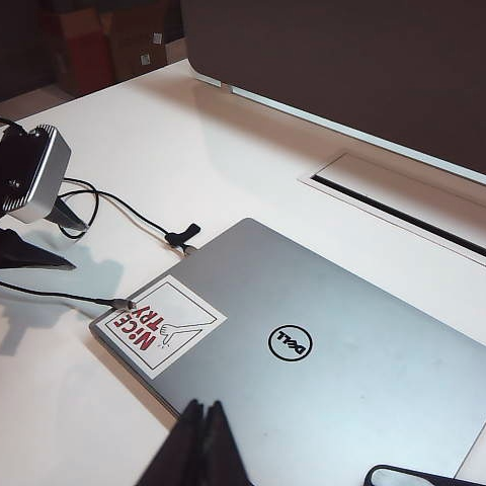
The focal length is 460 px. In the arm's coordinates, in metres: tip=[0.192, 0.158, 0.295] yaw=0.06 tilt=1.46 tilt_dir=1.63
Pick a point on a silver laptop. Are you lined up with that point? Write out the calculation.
Silver laptop: pixel (336, 380)
Where the gripper would land if lowered straight down: below the image
Gap right in the image ≈ 0.081 m
Gap up in the image ≈ 0.187 m
Image right, in the arm's axes = (cos(yaw), sin(yaw)) = (cos(0.06), sin(0.06)) = (0.998, 0.060)
Image up, in the arm's axes = (-sin(yaw), cos(yaw)) = (-0.060, 0.998)
Move = gap right × image right + gap up × image up = 0.081 × (0.998, 0.060) + 0.187 × (-0.060, 0.998) = (0.070, 0.191) m
New position = tip + move = (0.192, 0.158) + (0.070, 0.191) = (0.262, 0.349) m
Length of the move = √(0.070² + 0.191²) = 0.203 m
Lined up (within 0.02 m)? 0.203 ≥ 0.02, so no
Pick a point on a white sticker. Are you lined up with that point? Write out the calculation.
White sticker: pixel (171, 319)
Where the gripper would land if lowered straight down: below the image
Gap right in the image ≈ -0.071 m
Gap up in the image ≈ 0.254 m
Image right, in the arm's axes = (cos(yaw), sin(yaw)) = (cos(0.06), sin(0.06)) = (0.998, 0.060)
Image up, in the arm's axes = (-sin(yaw), cos(yaw)) = (-0.060, 0.998)
Move = gap right × image right + gap up × image up = -0.071 × (0.998, 0.060) + 0.254 × (-0.060, 0.998) = (-0.086, 0.249) m
New position = tip + move = (0.192, 0.158) + (-0.086, 0.249) = (0.106, 0.407) m
Length of the move = √((-0.086)² + 0.249²) = 0.263 m
Lined up (within 0.02 m)? 0.263 ≥ 0.02, so no
